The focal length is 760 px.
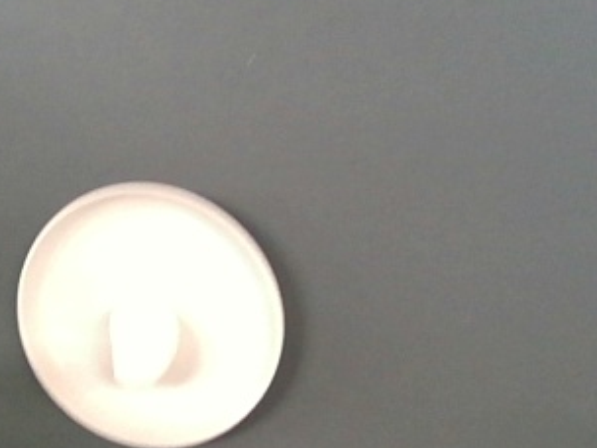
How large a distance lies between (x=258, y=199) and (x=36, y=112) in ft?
0.560

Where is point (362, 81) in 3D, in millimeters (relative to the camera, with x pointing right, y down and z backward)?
(42, -94, -519)

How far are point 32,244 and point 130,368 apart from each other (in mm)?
123

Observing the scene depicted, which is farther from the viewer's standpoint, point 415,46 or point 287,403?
point 287,403

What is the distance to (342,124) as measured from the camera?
0.525 metres

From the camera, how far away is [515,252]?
0.530 m

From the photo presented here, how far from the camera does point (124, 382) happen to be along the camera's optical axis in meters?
0.533

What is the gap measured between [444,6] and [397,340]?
229 mm

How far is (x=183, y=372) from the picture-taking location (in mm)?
556

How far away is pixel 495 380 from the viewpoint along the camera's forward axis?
21.56 inches

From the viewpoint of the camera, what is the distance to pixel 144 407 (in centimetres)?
56.2

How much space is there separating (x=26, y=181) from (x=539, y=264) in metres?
0.370

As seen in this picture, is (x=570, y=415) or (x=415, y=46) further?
(x=570, y=415)

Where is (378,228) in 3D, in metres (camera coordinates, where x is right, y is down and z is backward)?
(0.055, 0.004, -0.536)

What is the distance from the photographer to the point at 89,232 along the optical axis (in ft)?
1.771

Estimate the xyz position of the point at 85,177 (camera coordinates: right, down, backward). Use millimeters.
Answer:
(-154, -33, -547)

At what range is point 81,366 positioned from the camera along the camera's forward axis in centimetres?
56.0

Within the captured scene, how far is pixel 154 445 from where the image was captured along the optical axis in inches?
22.00

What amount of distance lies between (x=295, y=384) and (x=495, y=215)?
0.618 feet

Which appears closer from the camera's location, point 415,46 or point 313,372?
point 415,46

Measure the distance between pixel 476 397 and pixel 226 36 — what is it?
0.310 metres
